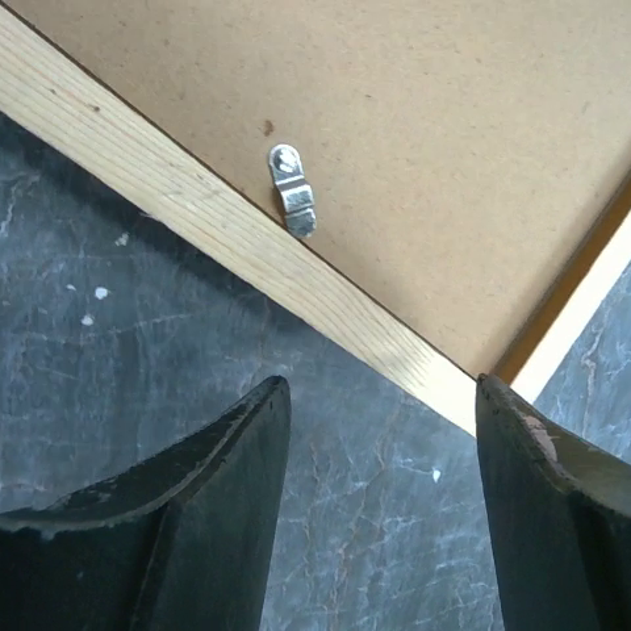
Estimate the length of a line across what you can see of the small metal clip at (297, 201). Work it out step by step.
Real span ≈ 2.2 cm
Edges: (280, 145), (307, 235)
Span in pixels = √((307 − 280)² + (235 − 145)²) = 94 px
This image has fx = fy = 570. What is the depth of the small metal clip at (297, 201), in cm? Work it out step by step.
Distance = focal length × real span / span in pixels = 570 × 2.2 / 94 = 13.3 cm
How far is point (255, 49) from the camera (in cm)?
12.6
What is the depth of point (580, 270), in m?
0.194
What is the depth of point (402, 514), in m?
0.208
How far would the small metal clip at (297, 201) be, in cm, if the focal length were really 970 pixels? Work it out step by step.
Distance = focal length × real span / span in pixels = 970 × 2.2 / 94 = 22.7 cm
